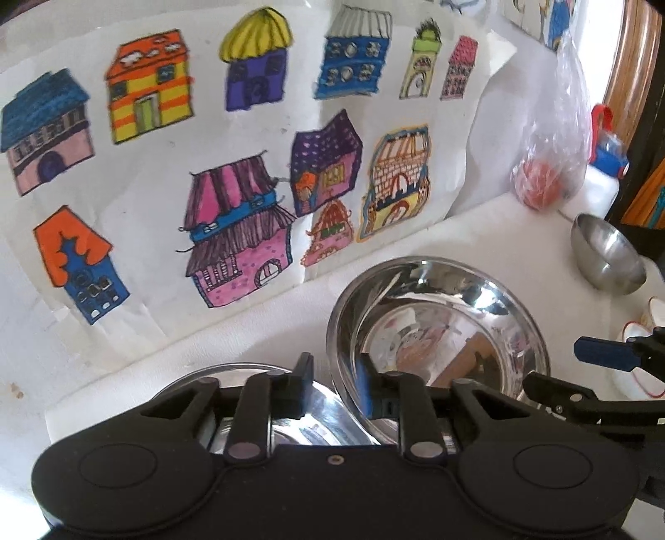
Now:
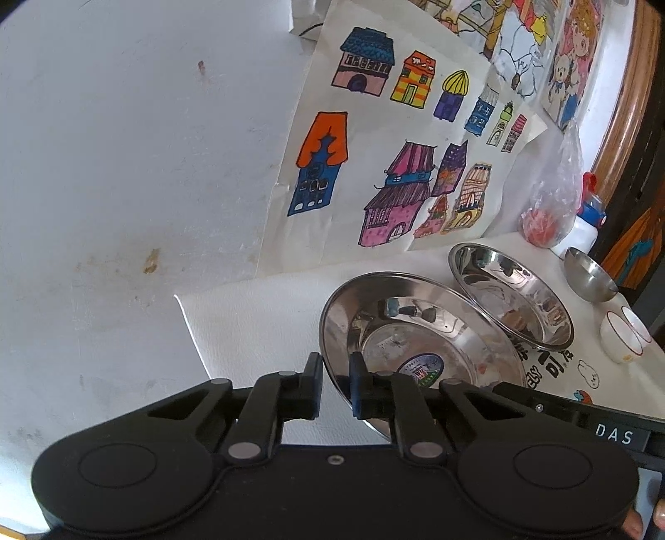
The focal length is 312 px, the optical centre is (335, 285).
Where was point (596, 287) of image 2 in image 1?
[613, 280]
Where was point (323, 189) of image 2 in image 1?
[109, 286]
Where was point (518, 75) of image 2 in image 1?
out of view
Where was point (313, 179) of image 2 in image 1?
[87, 286]
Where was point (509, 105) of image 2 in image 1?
[428, 26]
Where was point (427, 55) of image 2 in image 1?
[152, 33]
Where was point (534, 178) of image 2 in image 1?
[522, 120]
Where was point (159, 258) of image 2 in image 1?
[18, 387]
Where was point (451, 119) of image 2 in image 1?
[276, 97]
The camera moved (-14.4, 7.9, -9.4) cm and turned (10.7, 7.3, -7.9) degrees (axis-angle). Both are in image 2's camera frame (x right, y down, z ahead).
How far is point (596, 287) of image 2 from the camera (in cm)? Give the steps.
In image 1: (613, 280)
Lens distortion: too large to triangulate
Depth by eye ≈ 36.8 cm
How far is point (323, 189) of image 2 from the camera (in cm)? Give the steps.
In image 1: (109, 286)
Lens distortion: too large to triangulate
Depth by eye ≈ 22.3 cm
